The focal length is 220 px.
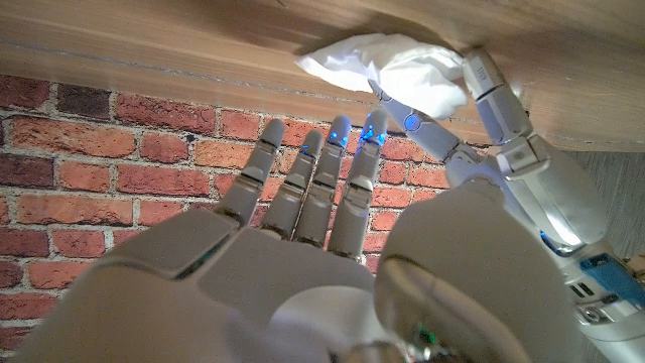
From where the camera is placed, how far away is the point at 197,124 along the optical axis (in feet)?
1.669

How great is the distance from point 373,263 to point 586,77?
23.90 inches

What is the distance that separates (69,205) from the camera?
46.9 cm

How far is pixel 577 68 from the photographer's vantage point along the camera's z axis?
0.157m

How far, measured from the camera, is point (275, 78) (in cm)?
25.0

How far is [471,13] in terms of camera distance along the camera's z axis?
111mm

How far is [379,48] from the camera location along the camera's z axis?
137 millimetres

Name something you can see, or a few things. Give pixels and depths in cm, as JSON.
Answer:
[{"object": "tissue", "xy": [388, 69], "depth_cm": 14.0}]

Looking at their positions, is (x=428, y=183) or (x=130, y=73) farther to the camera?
(x=428, y=183)

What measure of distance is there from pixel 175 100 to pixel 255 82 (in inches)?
12.76

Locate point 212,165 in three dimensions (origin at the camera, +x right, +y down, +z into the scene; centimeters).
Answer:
(-27.2, -5.2, 53.1)

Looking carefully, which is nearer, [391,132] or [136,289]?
[136,289]

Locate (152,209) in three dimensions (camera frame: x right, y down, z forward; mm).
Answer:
(-399, 42, 513)

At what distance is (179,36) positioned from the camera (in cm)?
17.1

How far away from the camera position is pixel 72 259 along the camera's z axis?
0.488 m

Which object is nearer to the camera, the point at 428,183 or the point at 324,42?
the point at 324,42

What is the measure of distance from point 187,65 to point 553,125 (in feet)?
1.708

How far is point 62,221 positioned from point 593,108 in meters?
0.891
